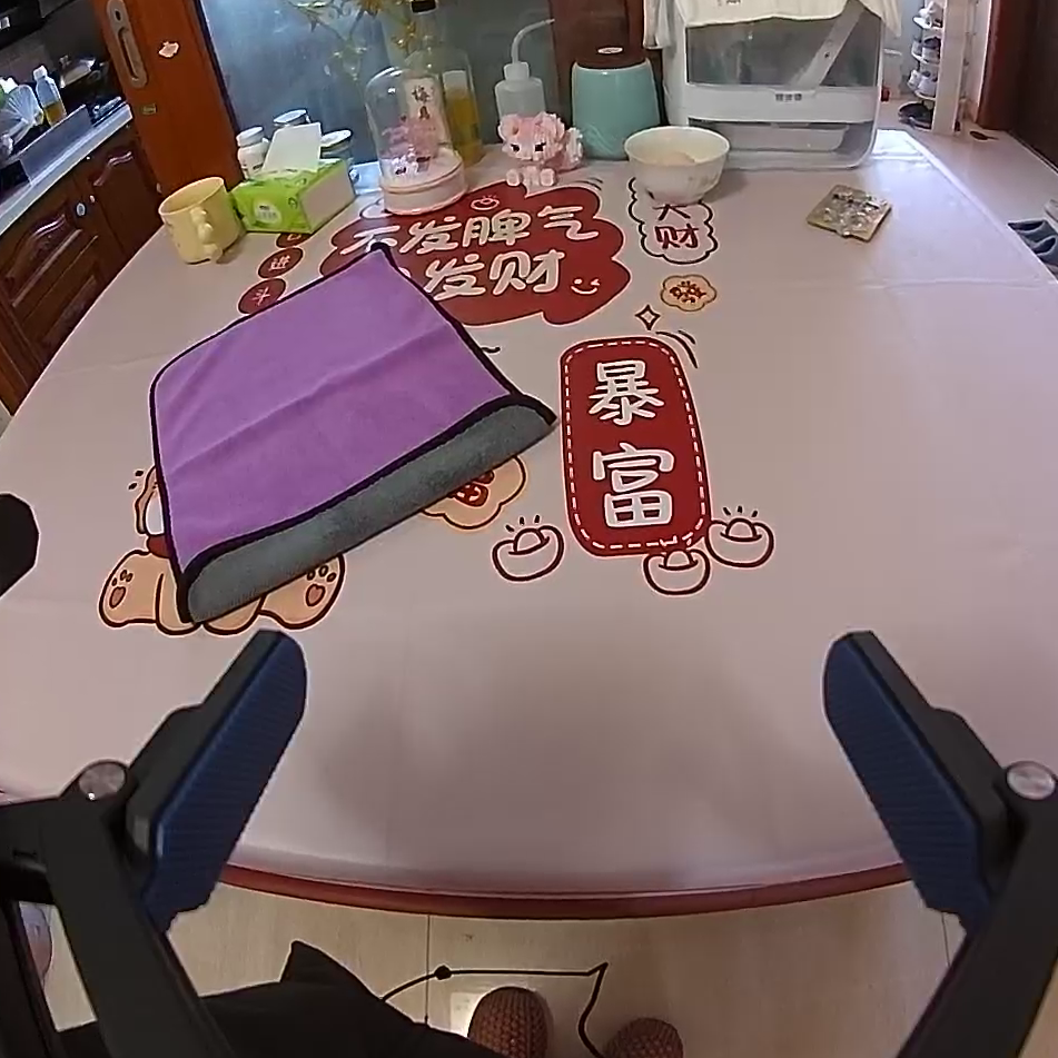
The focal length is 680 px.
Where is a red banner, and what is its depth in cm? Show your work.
Position in the image: (632, 445)
Edges: (563, 452), (700, 440)
Size in pixels = sqrt((700 - 563)**2 + (452 - 440)**2) = 138 px
Actual size ~ 9.7 cm
Depth = focal length * actual size / size in pixels = 680 * 9.7 / 138 = 47.8 cm
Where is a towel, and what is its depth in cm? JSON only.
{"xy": [329, 415], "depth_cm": 52.3}
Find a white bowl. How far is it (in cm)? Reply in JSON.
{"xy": [675, 164], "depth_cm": 65.6}
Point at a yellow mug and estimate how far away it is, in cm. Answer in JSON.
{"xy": [200, 219], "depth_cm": 70.1}
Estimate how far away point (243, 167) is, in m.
0.835
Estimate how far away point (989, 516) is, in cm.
39.7
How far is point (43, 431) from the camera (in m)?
0.571
